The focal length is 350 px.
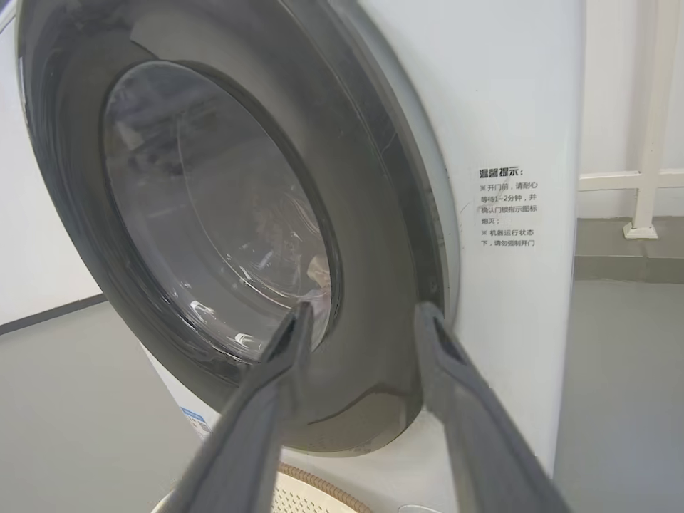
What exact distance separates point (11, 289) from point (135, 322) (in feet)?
5.16

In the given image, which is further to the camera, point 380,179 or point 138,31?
point 138,31

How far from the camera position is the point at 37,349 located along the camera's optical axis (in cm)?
127.1

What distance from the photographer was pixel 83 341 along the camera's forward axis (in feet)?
4.09

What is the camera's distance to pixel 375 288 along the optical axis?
201 mm

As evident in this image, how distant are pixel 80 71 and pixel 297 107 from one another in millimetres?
239

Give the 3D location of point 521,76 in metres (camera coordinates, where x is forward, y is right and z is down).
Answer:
(0.149, 0.078, -0.079)

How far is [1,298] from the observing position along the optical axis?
147.9 cm

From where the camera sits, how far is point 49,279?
5.079ft

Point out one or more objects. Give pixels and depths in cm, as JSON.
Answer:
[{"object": "white railing", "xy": [653, 107], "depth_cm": 71.5}]

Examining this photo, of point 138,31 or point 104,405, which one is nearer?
point 138,31

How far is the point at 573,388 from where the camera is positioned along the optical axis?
0.62 meters

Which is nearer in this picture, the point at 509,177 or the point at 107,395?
the point at 509,177

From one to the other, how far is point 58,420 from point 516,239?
3.745 feet

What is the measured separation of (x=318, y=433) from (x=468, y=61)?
0.29m

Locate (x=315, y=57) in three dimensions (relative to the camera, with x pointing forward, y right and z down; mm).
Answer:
(157, -12, -90)

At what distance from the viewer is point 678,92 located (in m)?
0.71

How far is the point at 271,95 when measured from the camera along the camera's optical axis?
0.18 meters
